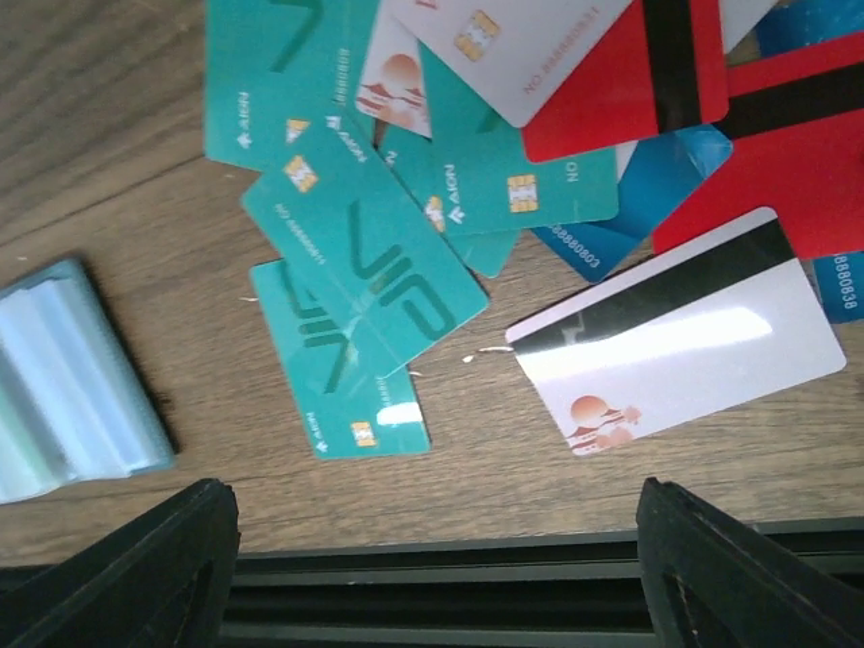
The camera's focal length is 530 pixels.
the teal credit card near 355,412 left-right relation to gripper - Left
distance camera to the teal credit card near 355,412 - 8.4 inches
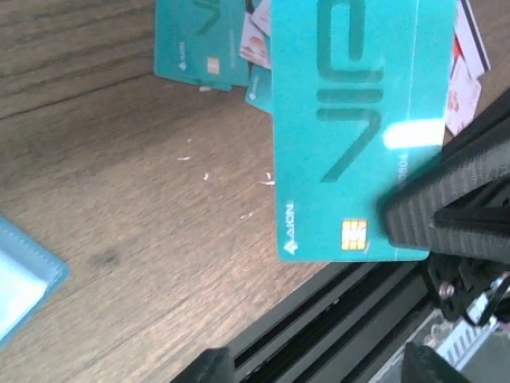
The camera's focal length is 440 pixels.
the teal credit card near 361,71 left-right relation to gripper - Right
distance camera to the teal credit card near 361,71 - 5.1 inches
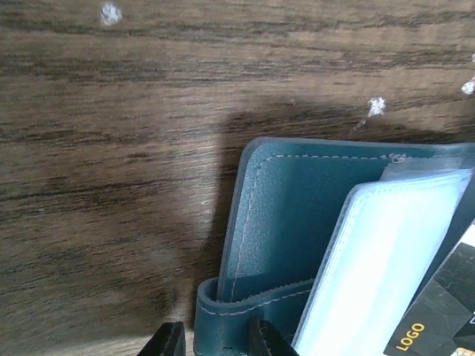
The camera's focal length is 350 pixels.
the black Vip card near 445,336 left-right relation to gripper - Right
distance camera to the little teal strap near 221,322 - 3.5 inches
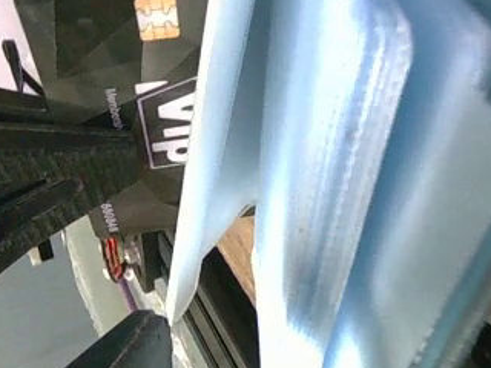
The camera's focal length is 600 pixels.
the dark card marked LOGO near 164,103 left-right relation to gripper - Left
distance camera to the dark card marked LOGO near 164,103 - 5.4 inches
